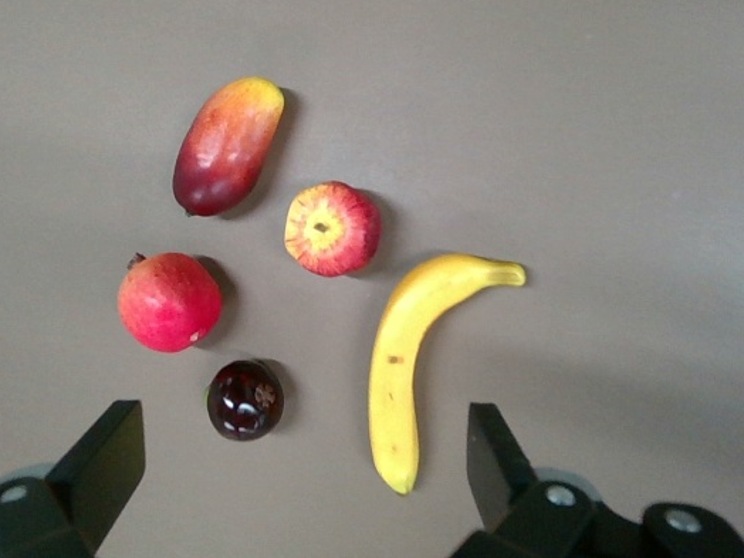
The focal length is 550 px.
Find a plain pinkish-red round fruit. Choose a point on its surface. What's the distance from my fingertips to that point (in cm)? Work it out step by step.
Where the fingertips would meet: at (305, 431), depth ≈ 16.4 cm
Plain pinkish-red round fruit: at (169, 296), depth ≈ 41.4 cm
Forward = object depth - fingertip depth = 41.4 - 16.4 = 25.0 cm
Right of the fingertips ≈ -11.8 cm
Down from the fingertips ≈ -0.7 cm
Straight-line distance = √(forward² + right² + down²) = √(25.0² + (-11.8)² + (-0.7)²) = 27.7 cm
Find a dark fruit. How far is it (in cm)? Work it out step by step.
Pixel: (244, 395)
Edges: (244, 361), (244, 440)
Size in the image = 440 - 361 = 79 px
Physical size ≈ 6.0 cm
Distance from the camera = focal length × physical size / size in the image = 550 × 6.0 / 79 = 41.8 cm
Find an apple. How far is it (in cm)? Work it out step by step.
Pixel: (332, 225)
Edges: (332, 181), (332, 276)
Size in the image = 276 - 181 = 95 px
Physical size ≈ 6.7 cm
Distance from the camera = focal length × physical size / size in the image = 550 × 6.7 / 95 = 38.8 cm
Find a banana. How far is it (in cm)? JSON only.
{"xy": [443, 281], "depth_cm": 39.1}
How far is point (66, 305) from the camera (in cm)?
51.4
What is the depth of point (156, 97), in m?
0.491
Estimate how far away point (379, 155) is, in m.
0.438
